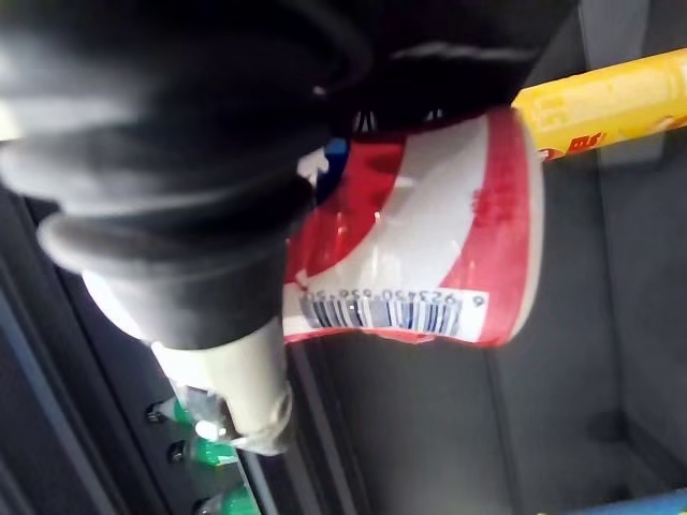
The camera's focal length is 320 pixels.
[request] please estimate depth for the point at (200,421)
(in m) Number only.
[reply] 0.084
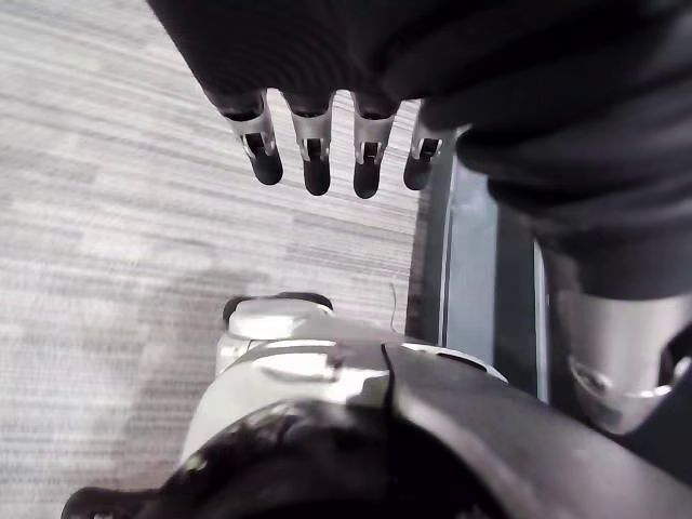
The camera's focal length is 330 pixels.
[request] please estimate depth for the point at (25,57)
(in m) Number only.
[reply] 0.488
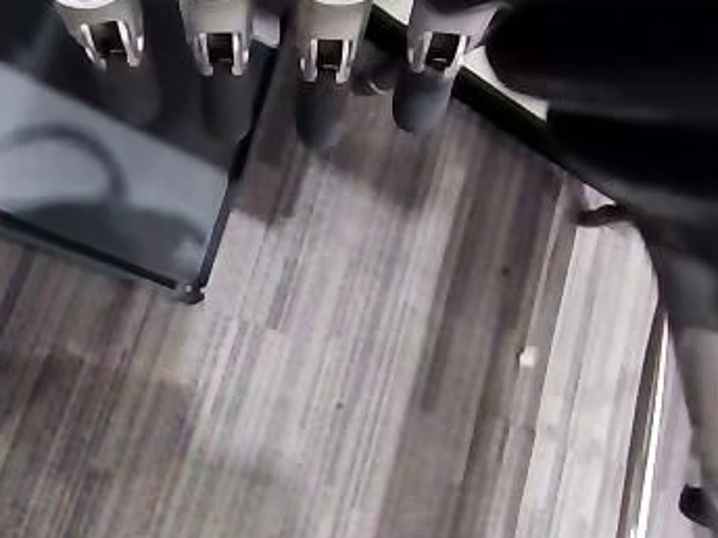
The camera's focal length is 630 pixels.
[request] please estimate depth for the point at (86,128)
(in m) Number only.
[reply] 0.462
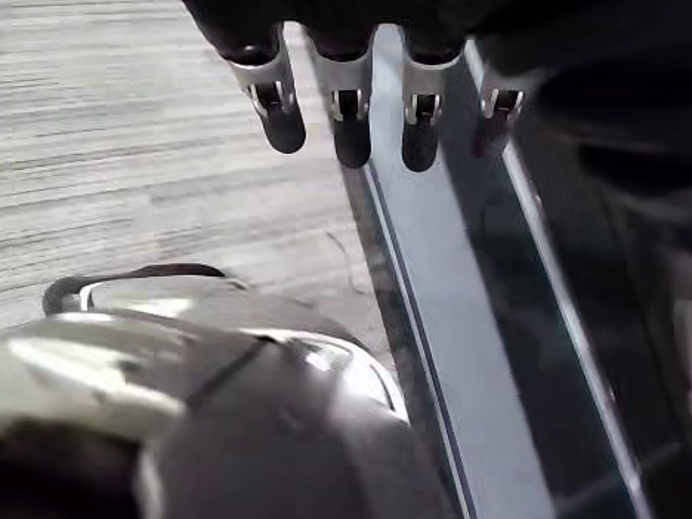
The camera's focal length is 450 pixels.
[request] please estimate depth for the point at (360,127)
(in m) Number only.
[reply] 0.151
